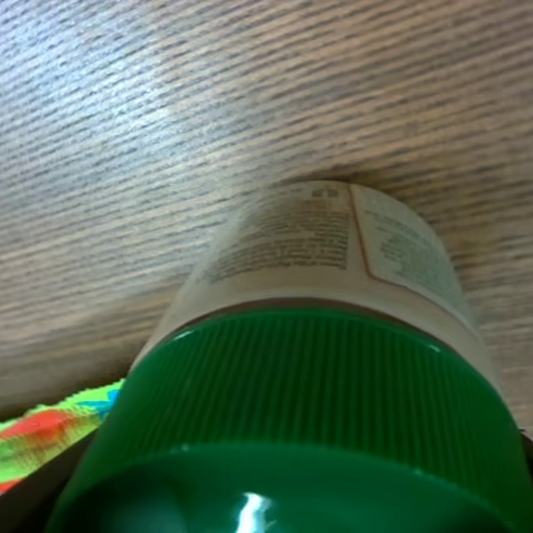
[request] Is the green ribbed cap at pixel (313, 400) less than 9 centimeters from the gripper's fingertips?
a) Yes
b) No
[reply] a
